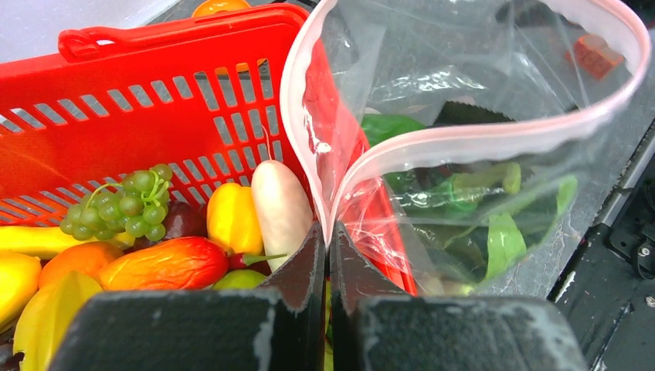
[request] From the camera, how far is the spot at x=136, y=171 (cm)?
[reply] around 31.8 cm
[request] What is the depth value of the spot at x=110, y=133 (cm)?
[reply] around 26.9 cm
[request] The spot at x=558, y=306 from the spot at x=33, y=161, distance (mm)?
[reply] around 533 mm
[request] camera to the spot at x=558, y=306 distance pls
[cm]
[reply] around 36.9 cm
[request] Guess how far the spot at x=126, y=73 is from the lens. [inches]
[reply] around 8.9 in
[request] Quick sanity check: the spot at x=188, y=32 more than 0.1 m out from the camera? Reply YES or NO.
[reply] YES
